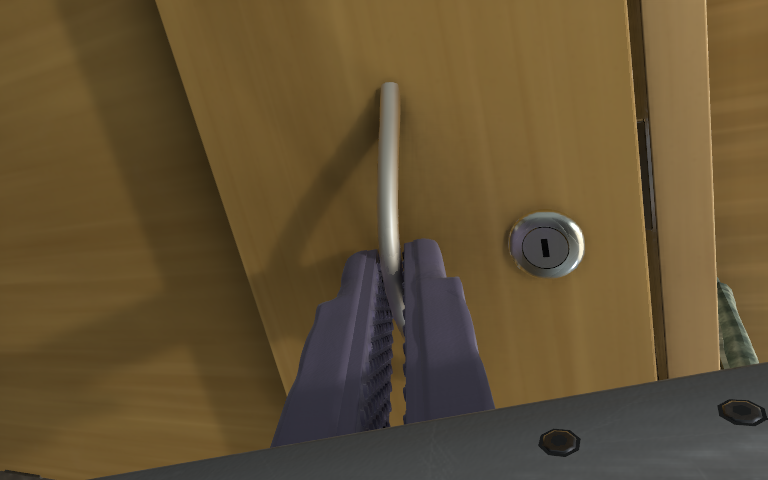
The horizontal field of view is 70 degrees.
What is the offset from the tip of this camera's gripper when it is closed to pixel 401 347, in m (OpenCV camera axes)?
(0.002, 0.031, 0.035)

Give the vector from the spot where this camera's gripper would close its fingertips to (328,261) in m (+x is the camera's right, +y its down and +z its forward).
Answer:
(-0.027, -0.004, 0.032)

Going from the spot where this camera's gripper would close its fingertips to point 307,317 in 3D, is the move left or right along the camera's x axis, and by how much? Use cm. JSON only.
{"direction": "left", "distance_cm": 3.7}

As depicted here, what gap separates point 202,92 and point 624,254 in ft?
0.532

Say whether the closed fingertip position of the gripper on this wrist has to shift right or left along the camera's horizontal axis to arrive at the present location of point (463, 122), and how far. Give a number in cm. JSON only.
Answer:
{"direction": "right", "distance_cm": 2.1}

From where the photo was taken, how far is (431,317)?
124mm

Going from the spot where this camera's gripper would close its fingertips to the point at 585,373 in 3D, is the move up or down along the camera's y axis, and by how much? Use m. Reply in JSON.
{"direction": "down", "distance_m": 0.035}

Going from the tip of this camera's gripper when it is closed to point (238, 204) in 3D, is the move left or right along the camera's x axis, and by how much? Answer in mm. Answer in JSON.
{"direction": "left", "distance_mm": 64}

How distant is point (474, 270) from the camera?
195 millimetres

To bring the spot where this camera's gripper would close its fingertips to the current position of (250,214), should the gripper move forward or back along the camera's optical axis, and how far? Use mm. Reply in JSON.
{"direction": "forward", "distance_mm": 37}

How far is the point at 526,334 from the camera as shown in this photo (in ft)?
0.646

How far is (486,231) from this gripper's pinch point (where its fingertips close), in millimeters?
34

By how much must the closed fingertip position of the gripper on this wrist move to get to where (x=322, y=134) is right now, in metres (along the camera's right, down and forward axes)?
(-0.027, -0.051, 0.012)

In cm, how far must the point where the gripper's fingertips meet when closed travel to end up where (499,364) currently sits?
5.6

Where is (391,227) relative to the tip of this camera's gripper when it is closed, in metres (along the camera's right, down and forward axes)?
(-0.003, -0.017, -0.017)

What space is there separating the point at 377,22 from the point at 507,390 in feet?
0.462

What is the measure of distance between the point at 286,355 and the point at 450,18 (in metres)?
0.157

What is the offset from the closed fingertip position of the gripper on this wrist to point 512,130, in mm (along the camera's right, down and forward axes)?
(36, -47, -14)

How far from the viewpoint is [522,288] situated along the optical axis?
0.191 metres

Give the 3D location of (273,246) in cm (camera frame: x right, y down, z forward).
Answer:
(-4.5, 0.3, 22.5)
